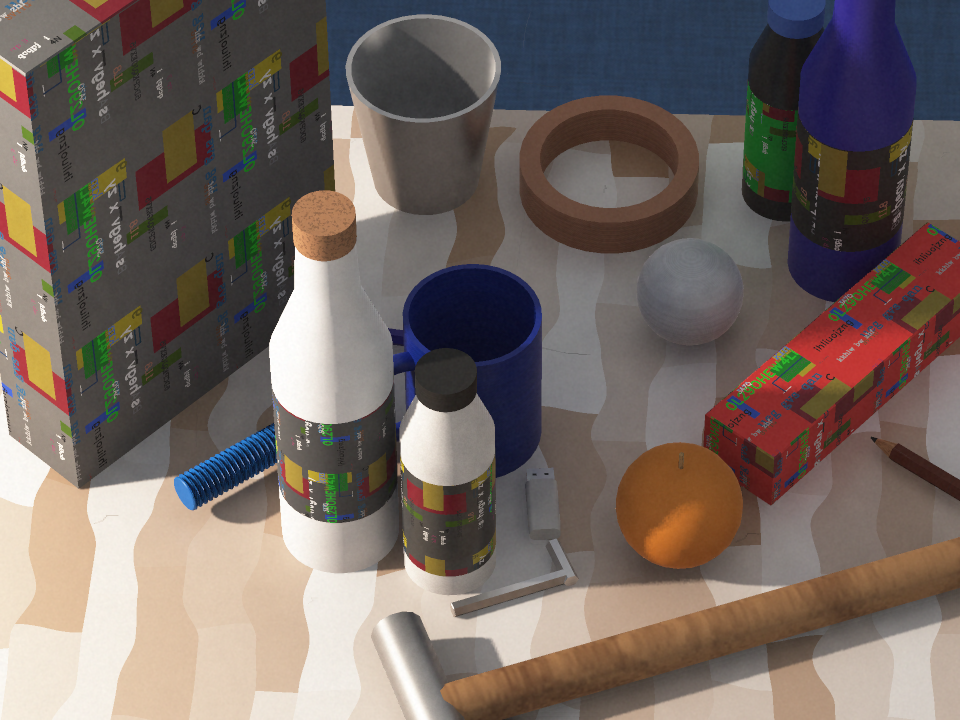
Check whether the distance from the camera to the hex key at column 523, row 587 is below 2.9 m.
yes
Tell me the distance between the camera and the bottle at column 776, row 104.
2.13 m
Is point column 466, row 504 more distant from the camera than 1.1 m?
yes
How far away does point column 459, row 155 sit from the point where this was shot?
2.16 m
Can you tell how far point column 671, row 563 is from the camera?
2.01 m
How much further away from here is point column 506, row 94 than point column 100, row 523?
1.16 m
